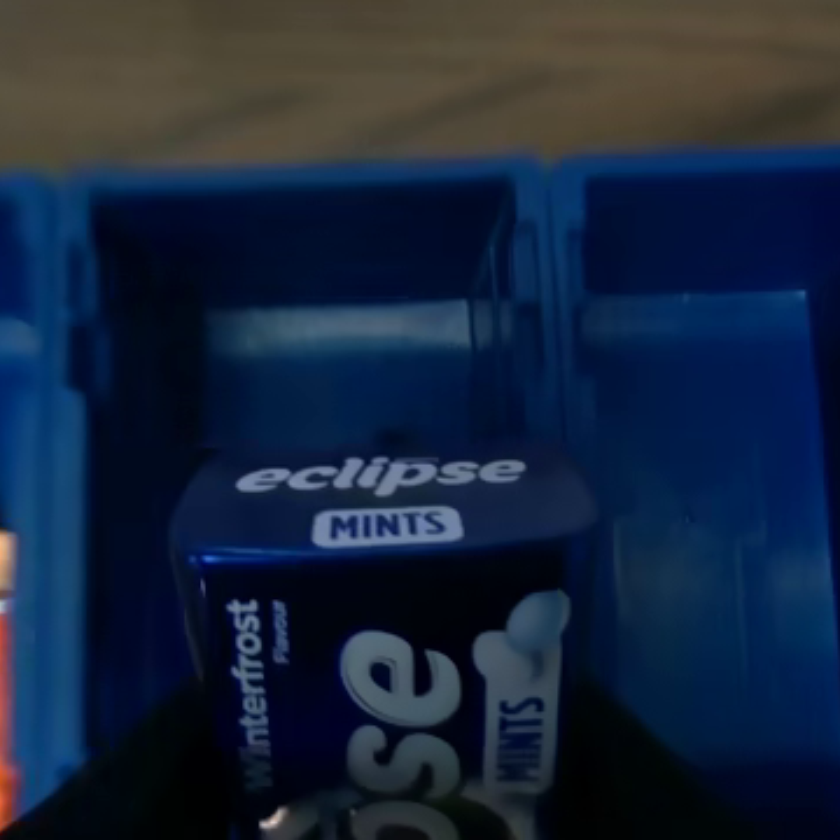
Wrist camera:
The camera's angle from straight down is 8°.
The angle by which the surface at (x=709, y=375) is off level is 2°.
